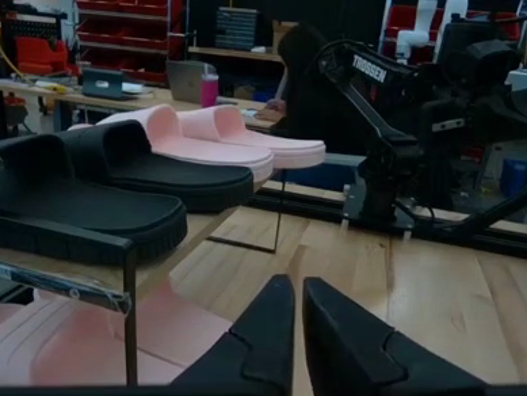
[request] How far forward along the tool axis does the black slide near (x=115, y=163) sit relative to the gripper's fingertips?
(1) 29.2 cm
(2) 60.9 cm
(3) 264.6 cm
(4) 126.9 cm
[reply] (1)
[request] If I wanted my jaws lined up with the black slide near (x=115, y=163), how far would I slide sideways?
(1) 14.0 cm right
(2) 14.0 cm left
[reply] (2)
